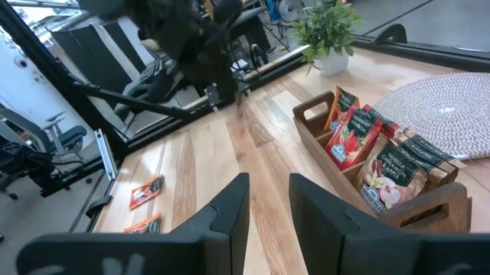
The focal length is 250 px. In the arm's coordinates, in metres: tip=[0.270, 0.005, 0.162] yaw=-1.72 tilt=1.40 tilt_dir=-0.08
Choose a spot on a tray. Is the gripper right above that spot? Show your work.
Tray: at (446, 201)
Spot straight below the gripper: below the image
Offset right in the image ≈ 0.111 m
Offset up in the image ≈ 0.056 m
Image right, in the arm's axes = (cos(yaw), sin(yaw)) = (cos(-1.72), sin(-1.72)) = (-0.149, -0.989)
Image up, in the arm's axes = (-sin(yaw), cos(yaw)) = (0.989, -0.149)
Move = offset right * image right + offset up * image up = 0.111 * (-0.149, -0.989) + 0.056 * (0.989, -0.149) = (0.039, -0.118) m
Goal = tip + move = (0.270, 0.005) + (0.039, -0.118) = (0.309, -0.113) m
Distance to move = sqrt(0.039^2 + (-0.118)^2) = 0.124 m
Lined up (within 0.02 m)? 0.124 >= 0.02, so no
